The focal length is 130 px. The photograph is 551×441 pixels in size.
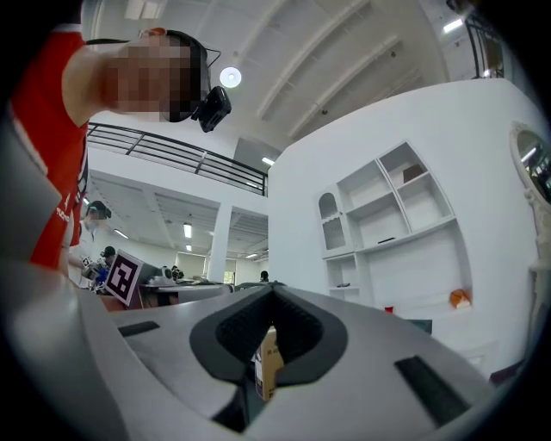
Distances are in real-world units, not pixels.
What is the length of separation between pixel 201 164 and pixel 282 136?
9.827 ft

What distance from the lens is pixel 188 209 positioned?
250.9 cm

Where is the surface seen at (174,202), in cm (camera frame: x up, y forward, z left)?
(33.8, 226.5, 210.5)

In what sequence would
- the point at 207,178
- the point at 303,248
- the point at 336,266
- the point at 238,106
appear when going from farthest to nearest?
1. the point at 238,106
2. the point at 207,178
3. the point at 303,248
4. the point at 336,266

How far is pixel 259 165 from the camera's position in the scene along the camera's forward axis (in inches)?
143.30

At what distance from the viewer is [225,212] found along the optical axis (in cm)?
202.1

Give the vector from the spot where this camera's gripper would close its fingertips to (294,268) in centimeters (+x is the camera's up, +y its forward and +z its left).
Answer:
(-56.7, 146.9, -22.6)

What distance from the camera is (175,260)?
474.1cm

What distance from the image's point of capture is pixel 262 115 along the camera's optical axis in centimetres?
334.9

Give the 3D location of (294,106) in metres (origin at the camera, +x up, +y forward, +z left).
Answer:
(3.388, 3.162, -0.521)

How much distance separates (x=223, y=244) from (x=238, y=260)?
458.6 cm

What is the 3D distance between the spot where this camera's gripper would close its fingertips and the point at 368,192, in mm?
1251

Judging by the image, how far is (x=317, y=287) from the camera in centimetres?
121.8

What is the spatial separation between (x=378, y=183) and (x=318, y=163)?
912 millimetres

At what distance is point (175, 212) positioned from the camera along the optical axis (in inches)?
101.10

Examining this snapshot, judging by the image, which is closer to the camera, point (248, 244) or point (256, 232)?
point (256, 232)

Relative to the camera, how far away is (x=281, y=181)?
2382 millimetres

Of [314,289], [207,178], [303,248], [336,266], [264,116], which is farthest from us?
[264,116]

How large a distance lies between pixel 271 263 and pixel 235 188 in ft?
4.76

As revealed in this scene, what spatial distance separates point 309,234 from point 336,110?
391.7cm

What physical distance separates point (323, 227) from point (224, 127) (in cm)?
393.6

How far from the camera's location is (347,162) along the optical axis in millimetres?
1262

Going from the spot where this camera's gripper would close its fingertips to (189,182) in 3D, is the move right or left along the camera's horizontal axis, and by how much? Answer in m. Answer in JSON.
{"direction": "left", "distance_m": 1.412}

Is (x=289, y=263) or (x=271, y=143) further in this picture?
(x=271, y=143)

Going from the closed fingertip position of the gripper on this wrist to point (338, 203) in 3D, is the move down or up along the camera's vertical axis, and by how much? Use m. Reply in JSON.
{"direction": "up", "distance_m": 0.179}

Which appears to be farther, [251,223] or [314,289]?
[251,223]

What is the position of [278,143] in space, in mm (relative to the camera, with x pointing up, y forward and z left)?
(2378, 3736, -59)
